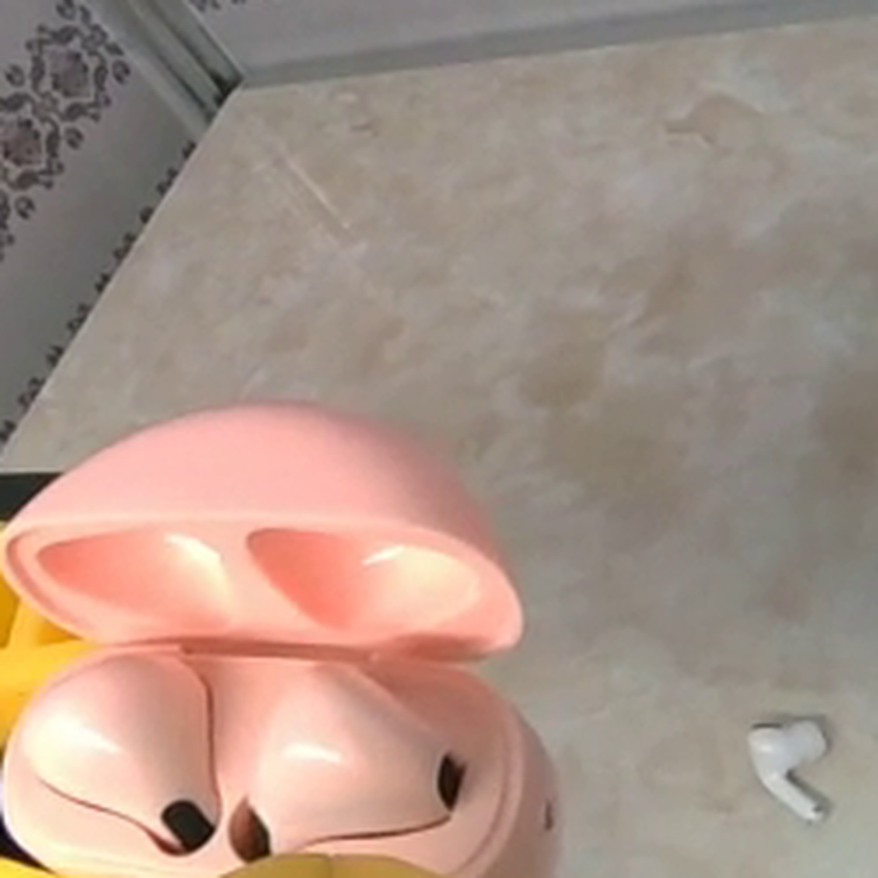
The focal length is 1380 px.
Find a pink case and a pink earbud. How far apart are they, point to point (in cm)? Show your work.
Pink case: pixel (281, 582), depth ≈ 11.5 cm
Pink earbud: pixel (120, 725), depth ≈ 11.2 cm
Difference in the image plane ≈ 1.7 cm
Depth difference = 11.5 - 11.2 = 0.3 cm
Distance = √(difference in the image plane² + depth difference²) = √(1.7² + 0.3²) = 1.7 cm
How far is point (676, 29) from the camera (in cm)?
68.7
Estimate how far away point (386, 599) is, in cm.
11.4
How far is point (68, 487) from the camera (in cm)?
11.8
